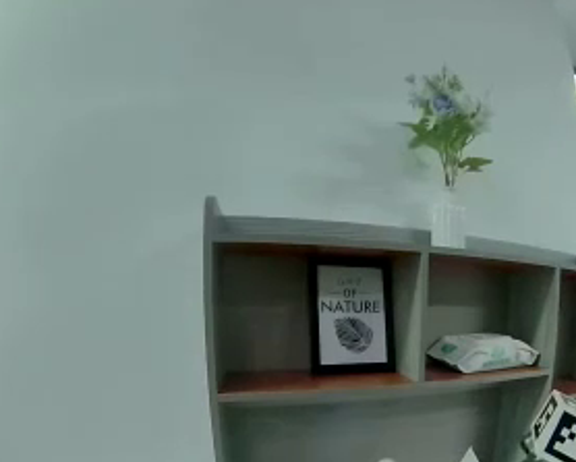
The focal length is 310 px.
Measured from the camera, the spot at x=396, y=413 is 512 millimetres away.
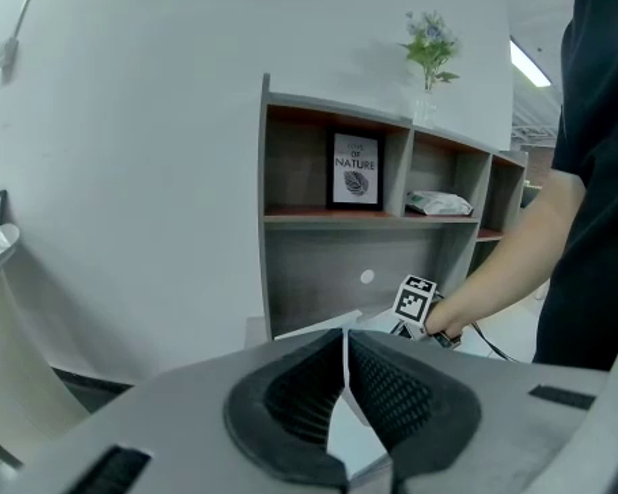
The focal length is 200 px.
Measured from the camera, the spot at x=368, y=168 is 485 millimetres away.
